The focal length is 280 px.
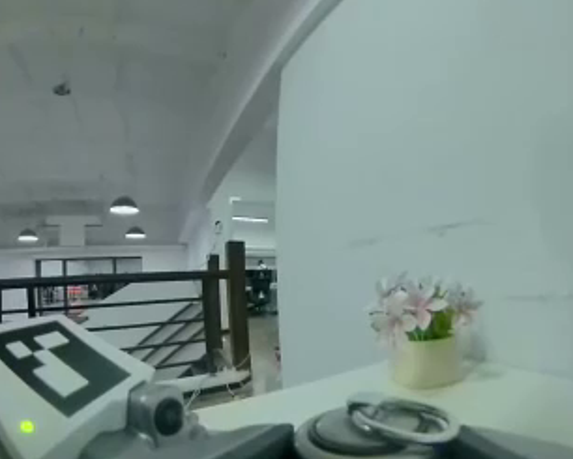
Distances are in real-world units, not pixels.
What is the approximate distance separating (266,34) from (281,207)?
1289mm

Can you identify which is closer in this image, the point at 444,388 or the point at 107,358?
the point at 107,358

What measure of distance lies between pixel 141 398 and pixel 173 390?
1.6 centimetres

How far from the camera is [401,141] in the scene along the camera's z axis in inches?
27.33

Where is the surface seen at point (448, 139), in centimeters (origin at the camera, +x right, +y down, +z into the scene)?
(34.1, -21.3, 55.6)

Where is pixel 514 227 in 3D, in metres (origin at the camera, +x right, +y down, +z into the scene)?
(0.393, -0.020, 0.398)

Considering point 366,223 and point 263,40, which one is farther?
point 263,40

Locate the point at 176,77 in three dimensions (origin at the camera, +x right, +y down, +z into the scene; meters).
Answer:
(-1.477, -1.982, 3.690)

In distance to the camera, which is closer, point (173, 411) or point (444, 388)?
point (173, 411)

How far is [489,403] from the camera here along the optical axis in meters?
0.264

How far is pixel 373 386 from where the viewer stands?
1.262 feet

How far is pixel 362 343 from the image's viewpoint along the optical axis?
0.766 m

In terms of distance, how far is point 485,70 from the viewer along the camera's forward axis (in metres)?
0.476

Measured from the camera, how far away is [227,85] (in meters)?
2.848

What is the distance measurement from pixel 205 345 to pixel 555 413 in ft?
9.796

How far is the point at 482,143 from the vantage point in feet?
1.561

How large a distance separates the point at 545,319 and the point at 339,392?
36.7 centimetres

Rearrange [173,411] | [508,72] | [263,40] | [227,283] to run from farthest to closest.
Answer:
[227,283] > [263,40] > [508,72] > [173,411]

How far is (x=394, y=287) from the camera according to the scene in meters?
0.418

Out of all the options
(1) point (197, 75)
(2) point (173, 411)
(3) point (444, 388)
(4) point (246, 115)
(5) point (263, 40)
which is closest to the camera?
(2) point (173, 411)

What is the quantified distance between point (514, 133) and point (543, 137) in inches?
2.36

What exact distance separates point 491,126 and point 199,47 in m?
3.645

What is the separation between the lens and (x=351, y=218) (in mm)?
871
